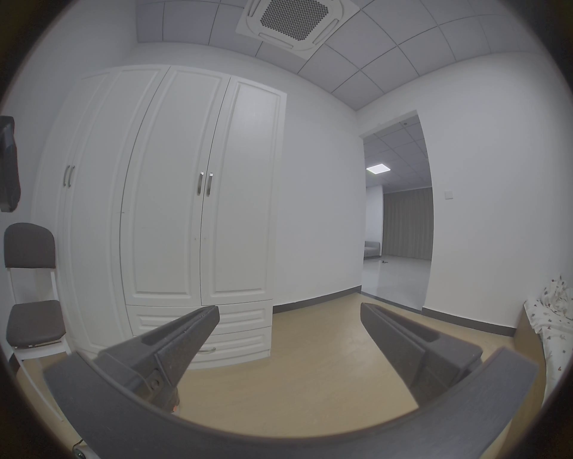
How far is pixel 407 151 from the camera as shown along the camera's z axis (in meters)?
2.96

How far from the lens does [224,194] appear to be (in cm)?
72.4

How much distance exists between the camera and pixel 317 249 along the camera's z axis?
5.592 feet

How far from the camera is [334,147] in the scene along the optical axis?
1.80m

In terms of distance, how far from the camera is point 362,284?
246.8cm

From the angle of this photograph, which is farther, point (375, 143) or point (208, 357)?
point (375, 143)

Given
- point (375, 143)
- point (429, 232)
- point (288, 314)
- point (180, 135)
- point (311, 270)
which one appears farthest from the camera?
point (429, 232)

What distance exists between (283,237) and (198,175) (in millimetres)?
978

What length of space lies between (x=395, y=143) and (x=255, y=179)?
146.84 inches

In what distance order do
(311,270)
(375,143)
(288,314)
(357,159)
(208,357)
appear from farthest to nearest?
1. (375,143)
2. (357,159)
3. (311,270)
4. (288,314)
5. (208,357)

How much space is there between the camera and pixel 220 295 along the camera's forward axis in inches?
28.33

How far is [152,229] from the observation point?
0.56m

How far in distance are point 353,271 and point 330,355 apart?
1.37 metres

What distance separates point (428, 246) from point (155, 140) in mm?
6565

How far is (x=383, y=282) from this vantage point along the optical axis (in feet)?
8.24

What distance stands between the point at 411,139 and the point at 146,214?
169.46 inches

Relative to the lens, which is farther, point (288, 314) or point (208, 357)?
point (288, 314)

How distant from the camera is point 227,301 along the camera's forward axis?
736 millimetres

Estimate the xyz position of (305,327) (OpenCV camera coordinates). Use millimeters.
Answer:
(173, 876, 1245)

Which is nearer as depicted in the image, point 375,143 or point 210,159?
point 210,159

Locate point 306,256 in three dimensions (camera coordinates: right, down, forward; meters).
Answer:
(0.209, 0.287, 1.631)

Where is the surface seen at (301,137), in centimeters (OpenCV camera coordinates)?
(16.7, -102.1, 155.6)

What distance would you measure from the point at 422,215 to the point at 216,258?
6.37m
